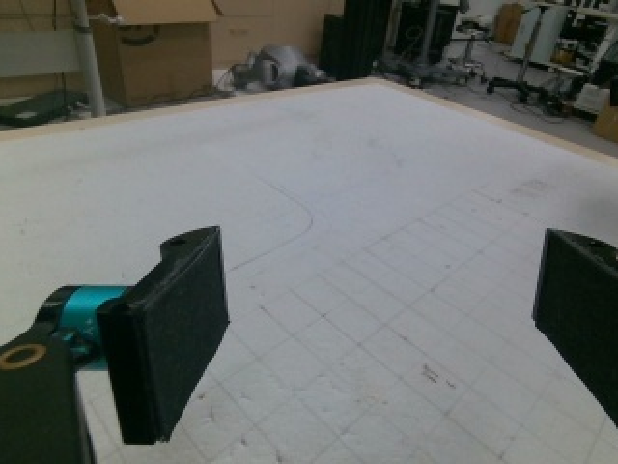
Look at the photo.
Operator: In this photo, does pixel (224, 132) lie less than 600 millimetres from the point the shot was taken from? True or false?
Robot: true
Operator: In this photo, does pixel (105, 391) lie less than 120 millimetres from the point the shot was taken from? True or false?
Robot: false
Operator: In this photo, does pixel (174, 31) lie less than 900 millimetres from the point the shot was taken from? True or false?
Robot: false
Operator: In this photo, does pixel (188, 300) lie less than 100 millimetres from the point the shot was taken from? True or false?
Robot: true
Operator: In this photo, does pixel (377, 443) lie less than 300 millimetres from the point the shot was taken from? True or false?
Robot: true
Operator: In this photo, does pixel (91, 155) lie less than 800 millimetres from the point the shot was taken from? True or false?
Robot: true
